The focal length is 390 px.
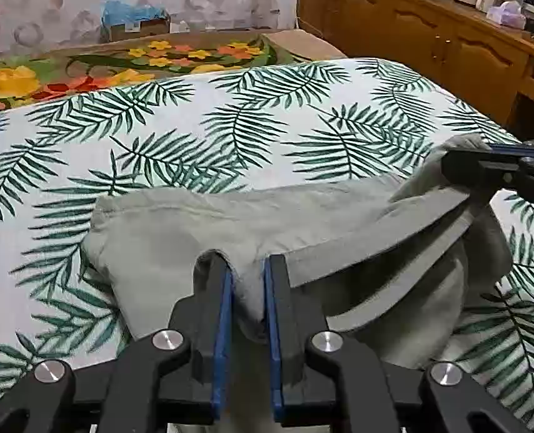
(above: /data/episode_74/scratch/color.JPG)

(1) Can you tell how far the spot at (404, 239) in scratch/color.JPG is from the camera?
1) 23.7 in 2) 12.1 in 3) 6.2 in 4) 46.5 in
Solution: 3) 6.2 in
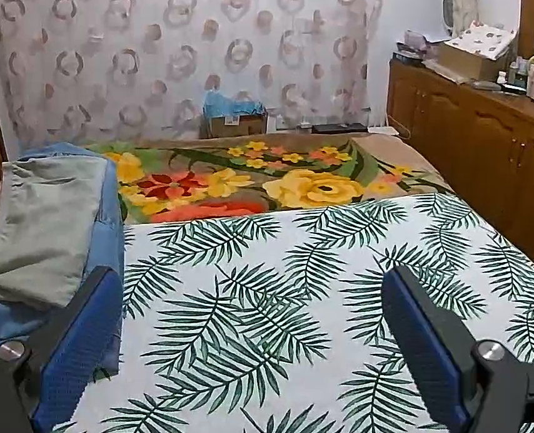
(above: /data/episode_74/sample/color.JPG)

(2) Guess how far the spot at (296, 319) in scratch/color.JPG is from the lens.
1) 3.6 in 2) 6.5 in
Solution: 1) 3.6 in
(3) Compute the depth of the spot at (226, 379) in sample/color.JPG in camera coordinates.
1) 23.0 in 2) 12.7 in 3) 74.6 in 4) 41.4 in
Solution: 2) 12.7 in
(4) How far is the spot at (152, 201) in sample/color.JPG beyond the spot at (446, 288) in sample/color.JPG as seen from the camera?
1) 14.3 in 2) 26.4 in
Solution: 2) 26.4 in
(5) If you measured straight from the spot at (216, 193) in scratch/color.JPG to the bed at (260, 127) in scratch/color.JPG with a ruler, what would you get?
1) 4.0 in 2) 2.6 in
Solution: 1) 4.0 in
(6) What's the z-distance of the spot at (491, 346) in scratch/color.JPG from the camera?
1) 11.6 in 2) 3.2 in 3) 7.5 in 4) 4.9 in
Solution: 3) 7.5 in
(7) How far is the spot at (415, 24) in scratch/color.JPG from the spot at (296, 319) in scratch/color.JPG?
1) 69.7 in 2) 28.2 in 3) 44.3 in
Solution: 1) 69.7 in
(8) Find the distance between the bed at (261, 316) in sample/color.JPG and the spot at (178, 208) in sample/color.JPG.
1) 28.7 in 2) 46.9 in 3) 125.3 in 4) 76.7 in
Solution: 1) 28.7 in
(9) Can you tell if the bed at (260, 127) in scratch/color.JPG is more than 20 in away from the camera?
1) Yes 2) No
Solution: 2) No
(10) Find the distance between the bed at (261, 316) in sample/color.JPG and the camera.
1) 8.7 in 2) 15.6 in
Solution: 2) 15.6 in
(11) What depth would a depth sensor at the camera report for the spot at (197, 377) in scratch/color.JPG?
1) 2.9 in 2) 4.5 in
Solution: 1) 2.9 in
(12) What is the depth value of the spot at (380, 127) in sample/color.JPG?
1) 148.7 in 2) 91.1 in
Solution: 2) 91.1 in
